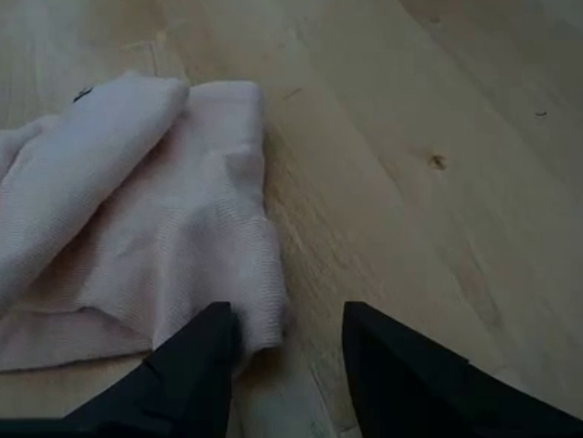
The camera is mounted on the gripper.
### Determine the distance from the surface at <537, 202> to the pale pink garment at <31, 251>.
13.3 centimetres

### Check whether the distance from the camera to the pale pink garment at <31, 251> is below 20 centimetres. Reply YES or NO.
YES

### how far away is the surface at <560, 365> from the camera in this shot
11.5 centimetres

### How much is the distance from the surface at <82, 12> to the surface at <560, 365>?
20.4 centimetres

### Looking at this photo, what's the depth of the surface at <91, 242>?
11.6 centimetres

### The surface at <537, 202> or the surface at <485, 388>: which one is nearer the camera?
the surface at <485, 388>

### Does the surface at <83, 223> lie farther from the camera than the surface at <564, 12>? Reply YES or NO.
NO

